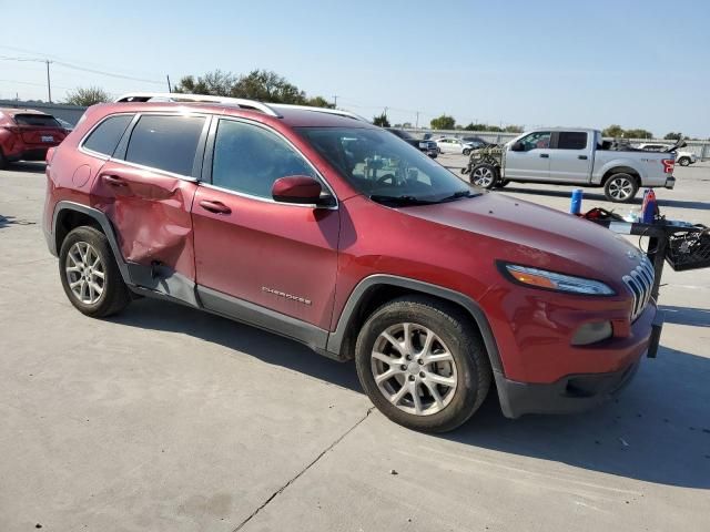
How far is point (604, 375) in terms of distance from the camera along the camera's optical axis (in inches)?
115

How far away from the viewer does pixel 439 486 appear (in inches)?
110

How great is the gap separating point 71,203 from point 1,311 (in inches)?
45.0

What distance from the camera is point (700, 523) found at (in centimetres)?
260

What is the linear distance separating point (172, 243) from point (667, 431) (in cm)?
338

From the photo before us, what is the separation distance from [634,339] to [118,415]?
2.87m

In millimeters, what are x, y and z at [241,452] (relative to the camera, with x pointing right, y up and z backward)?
(-587, -965, -2969)

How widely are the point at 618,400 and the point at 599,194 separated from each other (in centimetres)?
1505

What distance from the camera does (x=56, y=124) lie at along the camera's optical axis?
15453 mm

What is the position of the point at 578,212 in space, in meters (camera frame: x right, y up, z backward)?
(2.40, 0.58, -6.16)

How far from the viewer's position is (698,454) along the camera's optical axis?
10.4ft

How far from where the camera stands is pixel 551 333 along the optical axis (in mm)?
2814

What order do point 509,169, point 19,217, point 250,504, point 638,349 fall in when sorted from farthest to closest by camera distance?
1. point 509,169
2. point 19,217
3. point 638,349
4. point 250,504

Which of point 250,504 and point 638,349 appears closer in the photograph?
point 250,504

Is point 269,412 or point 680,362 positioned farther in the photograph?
point 680,362

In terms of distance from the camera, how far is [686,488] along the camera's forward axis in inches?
112

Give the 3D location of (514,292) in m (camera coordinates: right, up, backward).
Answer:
(0.79, -0.13, -2.84)

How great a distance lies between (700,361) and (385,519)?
3.16 m

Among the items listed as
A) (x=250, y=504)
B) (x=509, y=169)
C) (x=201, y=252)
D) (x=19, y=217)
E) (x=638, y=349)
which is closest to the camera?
(x=250, y=504)

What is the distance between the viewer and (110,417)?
325 centimetres

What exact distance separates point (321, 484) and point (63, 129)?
15.7m

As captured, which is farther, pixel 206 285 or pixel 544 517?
pixel 206 285

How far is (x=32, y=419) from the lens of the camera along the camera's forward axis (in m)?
3.20
